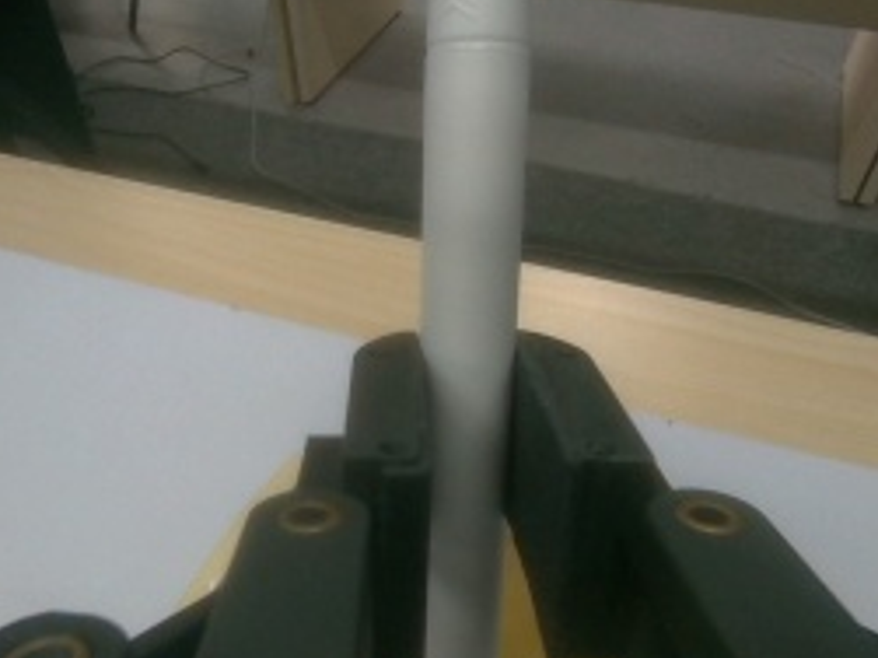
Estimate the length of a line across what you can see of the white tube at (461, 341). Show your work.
True span ≈ 1.1 cm
Endpoints: (426, 341), (513, 343)
Span in the image = sqrt((513 - 426)^2 + (343 - 341)^2) = 87 px
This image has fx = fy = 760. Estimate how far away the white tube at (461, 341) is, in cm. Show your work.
Depth = focal length * true span / span in the image = 760 * 1.1 / 87 = 9.6 cm
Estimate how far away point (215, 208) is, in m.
0.448
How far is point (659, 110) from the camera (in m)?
1.699
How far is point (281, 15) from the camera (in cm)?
154.3
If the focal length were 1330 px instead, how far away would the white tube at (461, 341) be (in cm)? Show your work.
Depth = focal length * true span / span in the image = 1330 * 1.1 / 87 = 16.8 cm
